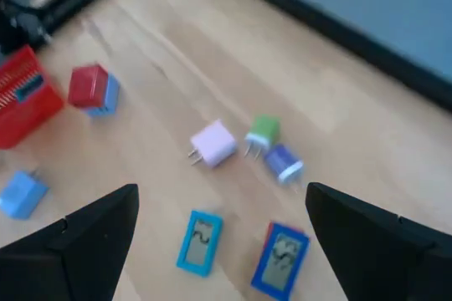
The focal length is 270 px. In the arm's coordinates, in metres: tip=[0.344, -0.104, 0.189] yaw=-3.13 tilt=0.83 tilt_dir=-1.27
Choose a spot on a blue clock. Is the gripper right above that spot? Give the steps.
Blue clock: pixel (288, 242)
Going straight down, the gripper lands at: (265, 240)
Error right in the picture: about 0.022 m
Error up in the picture: about -0.002 m
Picture right, in the arm's axes = (cos(yaw), sin(yaw)) = (cos(-3.13), sin(-3.13)) = (-1.000, -0.012)
Picture up, in the arm's axes = (-sin(yaw), cos(yaw)) = (0.012, -1.000)
Move = error right * picture right + error up * picture up = 0.022 * (-1.000, -0.012) + (-0.002) * (0.012, -1.000) = (-0.022, 0.002) m
Target = tip + move = (0.344, -0.104) + (-0.022, 0.002) = (0.322, -0.102) m
Distance to move = sqrt((-0.022)^2 + 0.002^2) = 0.022 m
Lined up (within 0.02 m)? 0.022 >= 0.02, so no
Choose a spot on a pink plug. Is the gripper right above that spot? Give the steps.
Pink plug: pixel (213, 142)
Going straight down, the gripper lands at: (265, 240)
Error right in the picture: about -0.049 m
Error up in the picture: about 0.112 m
Picture right, in the arm's axes = (cos(yaw), sin(yaw)) = (cos(-3.13), sin(-3.13)) = (-1.000, -0.012)
Picture up, in the arm's axes = (-sin(yaw), cos(yaw)) = (0.012, -1.000)
Move = error right * picture right + error up * picture up = -0.049 * (-1.000, -0.012) + 0.112 * (0.012, -1.000) = (0.050, -0.111) m
Target = tip + move = (0.344, -0.104) + (0.050, -0.111) = (0.394, -0.215) m
Distance to move = sqrt(0.050^2 + (-0.111)^2) = 0.122 m
Lined up (within 0.02 m)? 0.122 >= 0.02, so no
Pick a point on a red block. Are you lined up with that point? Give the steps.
Red block: pixel (89, 75)
Going straight down, the gripper lands at: (265, 240)
Error right in the picture: about -0.217 m
Error up in the picture: about 0.224 m
Picture right, in the arm's axes = (cos(yaw), sin(yaw)) = (cos(-3.13), sin(-3.13)) = (-1.000, -0.012)
Picture up, in the arm's axes = (-sin(yaw), cos(yaw)) = (0.012, -1.000)
Move = error right * picture right + error up * picture up = -0.217 * (-1.000, -0.012) + 0.224 * (0.012, -1.000) = (0.220, -0.221) m
Target = tip + move = (0.344, -0.104) + (0.220, -0.221) = (0.564, -0.325) m
Distance to move = sqrt(0.220^2 + (-0.221)^2) = 0.312 m
Lined up (within 0.02 m)? 0.312 >= 0.02, so no
